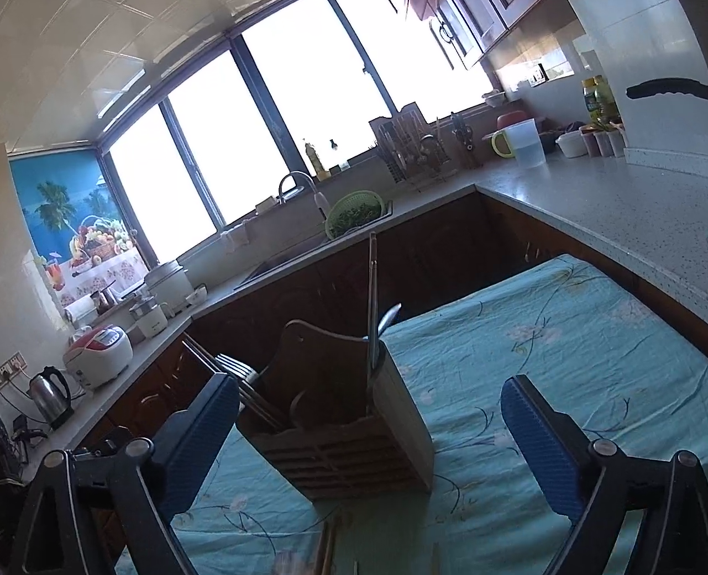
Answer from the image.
pixel (x=381, y=91) range from camera	1.74 m
depth reading for pixel (x=208, y=68)	1.76 m
real distance pixel (x=620, y=96) to pixel (x=342, y=104)	1.58 m
